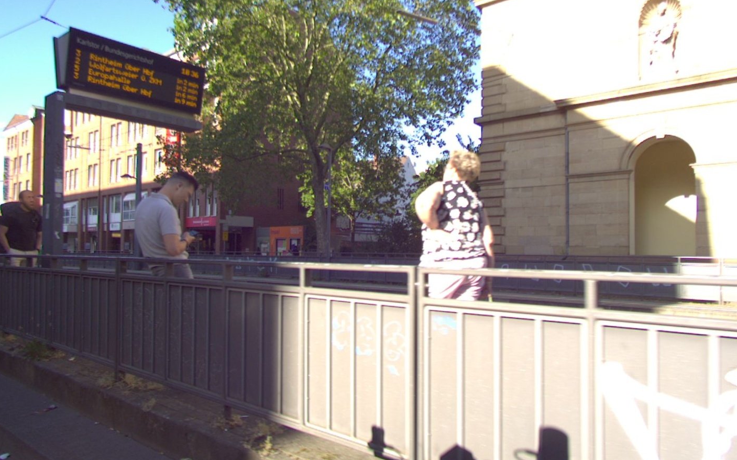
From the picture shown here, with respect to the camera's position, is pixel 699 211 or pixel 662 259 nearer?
pixel 662 259

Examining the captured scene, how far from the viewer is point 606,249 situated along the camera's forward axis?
17.2 metres

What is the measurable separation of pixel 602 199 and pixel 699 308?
862 centimetres

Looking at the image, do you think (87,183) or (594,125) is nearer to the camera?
(594,125)

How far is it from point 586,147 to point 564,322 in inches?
376

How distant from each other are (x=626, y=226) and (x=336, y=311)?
10.5 meters

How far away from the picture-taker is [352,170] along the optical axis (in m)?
34.7

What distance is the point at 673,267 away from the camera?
64.5 inches

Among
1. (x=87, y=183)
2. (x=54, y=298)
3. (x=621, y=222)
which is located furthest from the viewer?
(x=87, y=183)

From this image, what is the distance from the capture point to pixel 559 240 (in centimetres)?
1843

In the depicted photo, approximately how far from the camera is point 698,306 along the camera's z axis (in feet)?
31.1

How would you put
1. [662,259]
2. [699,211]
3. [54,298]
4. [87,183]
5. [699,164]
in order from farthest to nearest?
[87,183]
[699,164]
[699,211]
[54,298]
[662,259]

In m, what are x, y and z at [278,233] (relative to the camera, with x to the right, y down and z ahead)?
(-6.60, 0.23, 38.18)

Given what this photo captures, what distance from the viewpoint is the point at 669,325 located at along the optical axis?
29.9 ft

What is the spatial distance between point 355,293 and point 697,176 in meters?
10.7

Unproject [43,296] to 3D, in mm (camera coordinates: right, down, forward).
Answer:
(-3169, 633, 5030)

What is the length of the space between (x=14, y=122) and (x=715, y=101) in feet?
272

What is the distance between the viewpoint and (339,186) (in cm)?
4074

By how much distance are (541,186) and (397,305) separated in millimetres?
8858

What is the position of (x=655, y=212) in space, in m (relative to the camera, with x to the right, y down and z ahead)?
(10.54, -0.63, 19.43)

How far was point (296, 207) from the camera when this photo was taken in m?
43.6

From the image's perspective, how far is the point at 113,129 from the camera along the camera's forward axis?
49.3m

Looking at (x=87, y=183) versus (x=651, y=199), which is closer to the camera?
(x=651, y=199)
